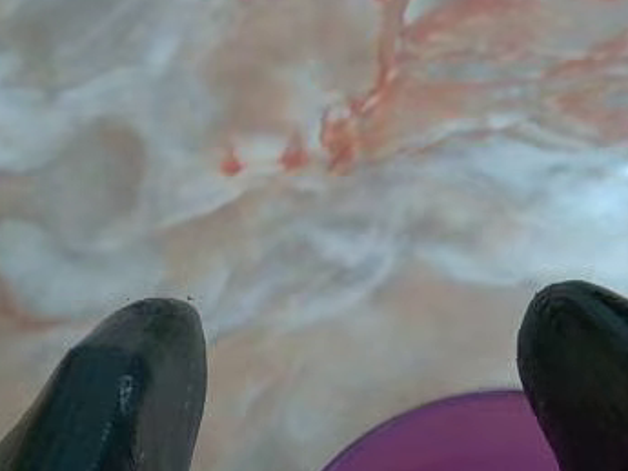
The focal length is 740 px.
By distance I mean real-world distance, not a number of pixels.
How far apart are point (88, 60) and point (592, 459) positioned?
30.1 cm

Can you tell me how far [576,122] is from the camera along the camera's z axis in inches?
11.09

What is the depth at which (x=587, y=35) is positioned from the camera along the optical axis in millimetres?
322

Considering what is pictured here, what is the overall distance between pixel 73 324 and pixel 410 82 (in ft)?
0.54

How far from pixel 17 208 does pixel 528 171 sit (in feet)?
0.60

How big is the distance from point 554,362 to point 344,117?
20.9 cm

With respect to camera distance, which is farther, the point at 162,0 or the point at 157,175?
the point at 162,0

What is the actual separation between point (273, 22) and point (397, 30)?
0.06m

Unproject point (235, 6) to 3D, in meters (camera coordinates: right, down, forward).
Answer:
(-0.037, -0.108, 0.357)

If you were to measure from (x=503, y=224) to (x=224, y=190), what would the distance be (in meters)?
0.10

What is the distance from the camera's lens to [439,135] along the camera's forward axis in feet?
0.92

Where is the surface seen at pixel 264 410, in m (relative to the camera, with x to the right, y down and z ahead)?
(-0.014, 0.049, 0.204)

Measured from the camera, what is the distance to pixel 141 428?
6.7cm

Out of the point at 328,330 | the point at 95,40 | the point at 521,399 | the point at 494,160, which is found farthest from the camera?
the point at 95,40

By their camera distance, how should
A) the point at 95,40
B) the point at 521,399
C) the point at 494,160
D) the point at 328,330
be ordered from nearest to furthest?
the point at 521,399, the point at 328,330, the point at 494,160, the point at 95,40

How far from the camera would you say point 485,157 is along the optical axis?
0.27 metres

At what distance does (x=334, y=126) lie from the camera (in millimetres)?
288

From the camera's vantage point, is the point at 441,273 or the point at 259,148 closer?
the point at 441,273

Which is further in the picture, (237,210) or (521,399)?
(237,210)

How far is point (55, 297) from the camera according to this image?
0.778 ft

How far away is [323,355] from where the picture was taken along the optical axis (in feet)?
0.71

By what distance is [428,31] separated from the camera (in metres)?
0.33

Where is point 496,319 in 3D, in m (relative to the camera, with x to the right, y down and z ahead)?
(0.054, 0.025, 0.221)
